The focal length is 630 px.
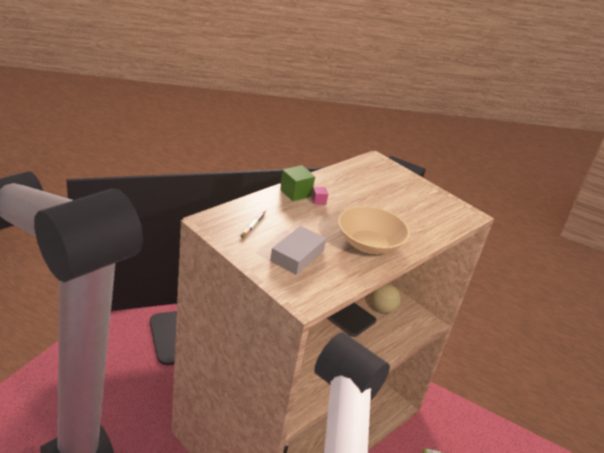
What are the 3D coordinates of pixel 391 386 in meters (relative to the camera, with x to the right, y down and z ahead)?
(0.208, 0.373, 1.481)

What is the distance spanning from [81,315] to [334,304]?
1.118ft

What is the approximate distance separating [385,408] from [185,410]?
463 mm

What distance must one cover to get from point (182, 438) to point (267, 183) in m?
0.548

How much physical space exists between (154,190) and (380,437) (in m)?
0.706

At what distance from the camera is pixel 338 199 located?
1.129 meters

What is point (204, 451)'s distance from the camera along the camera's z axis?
3.994 feet

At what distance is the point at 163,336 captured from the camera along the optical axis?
1508 millimetres

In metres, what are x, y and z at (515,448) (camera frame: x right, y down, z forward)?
(0.469, 0.487, 1.409)

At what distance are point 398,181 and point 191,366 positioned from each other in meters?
0.518

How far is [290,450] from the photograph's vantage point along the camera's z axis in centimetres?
130.0

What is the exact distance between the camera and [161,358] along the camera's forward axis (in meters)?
1.452

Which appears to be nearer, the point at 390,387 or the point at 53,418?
the point at 53,418

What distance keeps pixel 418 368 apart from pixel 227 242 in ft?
2.054

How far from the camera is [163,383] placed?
55.37 inches

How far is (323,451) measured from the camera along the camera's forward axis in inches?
51.57

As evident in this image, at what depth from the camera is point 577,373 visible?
2.670 meters

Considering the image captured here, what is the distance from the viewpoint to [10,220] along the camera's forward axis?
97.8cm

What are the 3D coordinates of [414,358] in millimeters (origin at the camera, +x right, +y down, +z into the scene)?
(246, 288, 1395)
